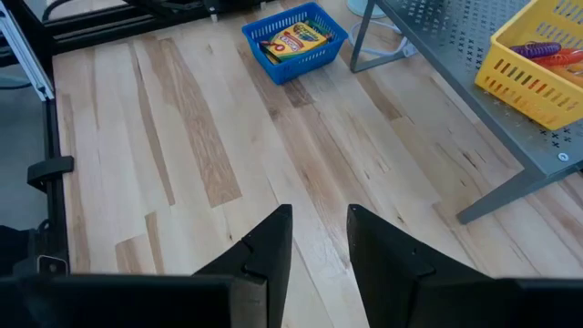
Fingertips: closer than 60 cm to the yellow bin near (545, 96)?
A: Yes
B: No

A: Yes

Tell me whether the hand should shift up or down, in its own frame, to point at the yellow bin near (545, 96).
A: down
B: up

B: up

